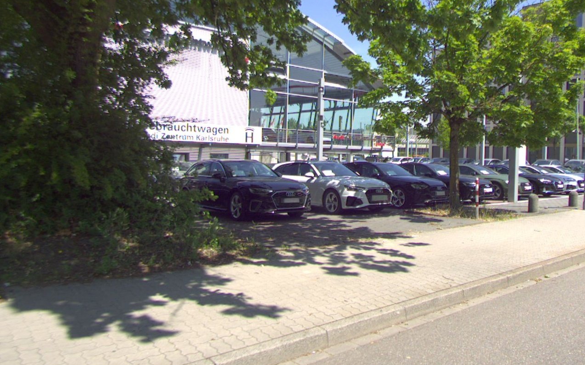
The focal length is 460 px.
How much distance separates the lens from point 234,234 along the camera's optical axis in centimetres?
790

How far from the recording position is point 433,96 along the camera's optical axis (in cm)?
1372

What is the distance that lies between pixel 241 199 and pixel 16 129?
5.63 meters

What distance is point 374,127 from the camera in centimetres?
1228

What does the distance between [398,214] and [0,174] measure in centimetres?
809

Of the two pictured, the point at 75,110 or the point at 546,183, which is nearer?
the point at 75,110

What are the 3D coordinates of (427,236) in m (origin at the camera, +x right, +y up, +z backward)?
(2.39, -0.91, -7.95)

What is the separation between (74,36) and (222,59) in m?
5.56

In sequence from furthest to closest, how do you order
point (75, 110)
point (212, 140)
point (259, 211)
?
1. point (212, 140)
2. point (259, 211)
3. point (75, 110)

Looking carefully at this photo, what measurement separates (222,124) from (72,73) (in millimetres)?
20515

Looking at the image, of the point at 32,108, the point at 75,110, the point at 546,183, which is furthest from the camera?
the point at 546,183

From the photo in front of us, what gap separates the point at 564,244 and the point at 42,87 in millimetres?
8190

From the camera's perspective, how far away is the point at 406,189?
43.7ft

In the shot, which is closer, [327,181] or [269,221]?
[269,221]

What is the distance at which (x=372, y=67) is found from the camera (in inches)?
486

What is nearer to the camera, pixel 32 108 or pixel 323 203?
pixel 32 108

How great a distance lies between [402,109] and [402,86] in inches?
41.3

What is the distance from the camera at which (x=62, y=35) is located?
21.4 feet

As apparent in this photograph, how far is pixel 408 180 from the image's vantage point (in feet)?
44.1

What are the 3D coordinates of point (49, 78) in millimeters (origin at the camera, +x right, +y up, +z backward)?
(-3242, 1342, -6317)

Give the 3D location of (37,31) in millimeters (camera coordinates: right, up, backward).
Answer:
(-3235, 1861, -6017)

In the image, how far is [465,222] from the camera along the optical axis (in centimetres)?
952

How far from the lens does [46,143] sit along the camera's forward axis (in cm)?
562
